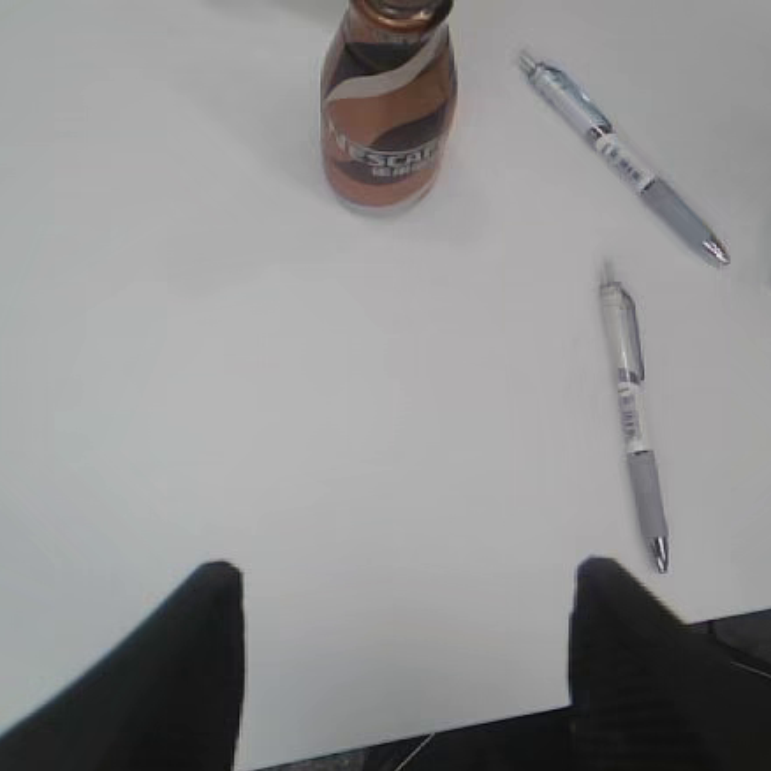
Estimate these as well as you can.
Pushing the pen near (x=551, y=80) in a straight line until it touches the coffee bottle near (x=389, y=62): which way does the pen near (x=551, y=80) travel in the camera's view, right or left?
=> left
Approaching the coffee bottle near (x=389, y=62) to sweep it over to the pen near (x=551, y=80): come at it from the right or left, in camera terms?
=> left
